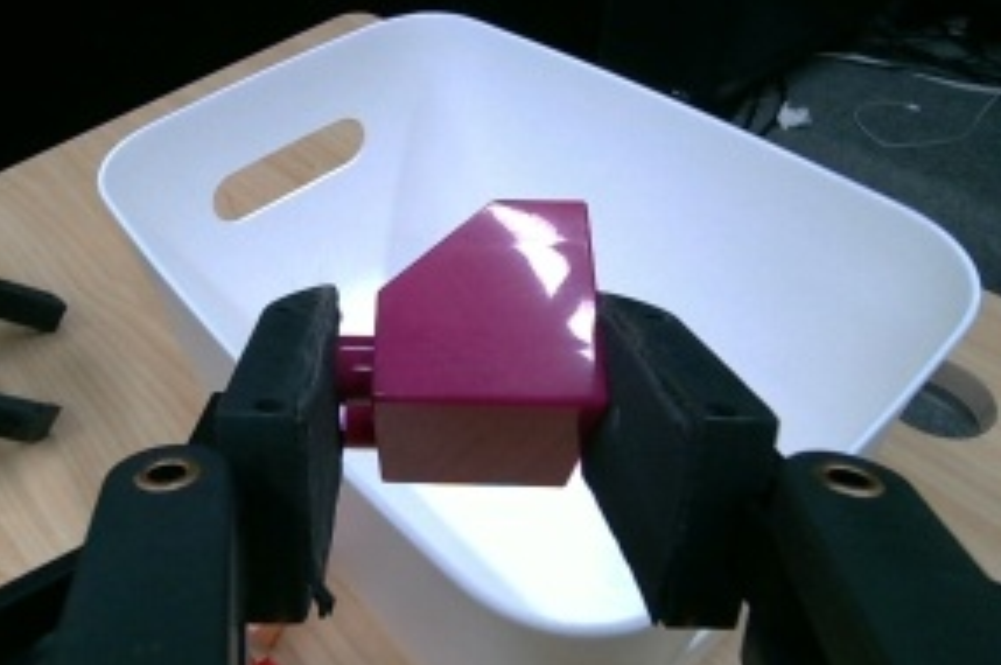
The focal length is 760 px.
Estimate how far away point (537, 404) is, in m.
0.095
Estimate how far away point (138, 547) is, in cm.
6.1
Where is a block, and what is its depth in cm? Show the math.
Location: (484, 341)
Edges: (372, 343), (596, 343)
Span in the image = 596 - 372 = 224 px
Physical span ≈ 2.9 cm
Depth = focal length · physical span / span in the image = 760 · 2.9 / 224 = 9.8 cm
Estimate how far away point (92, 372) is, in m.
0.417
